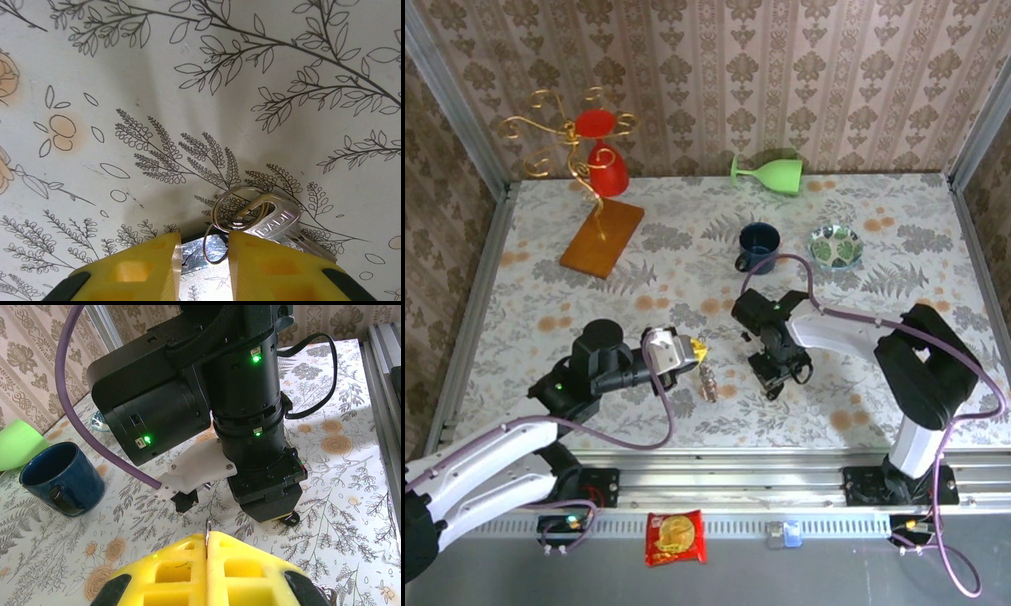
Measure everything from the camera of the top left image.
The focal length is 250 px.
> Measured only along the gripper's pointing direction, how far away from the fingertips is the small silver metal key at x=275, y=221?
0.3 in
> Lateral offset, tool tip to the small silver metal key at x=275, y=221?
Right 1.1 in
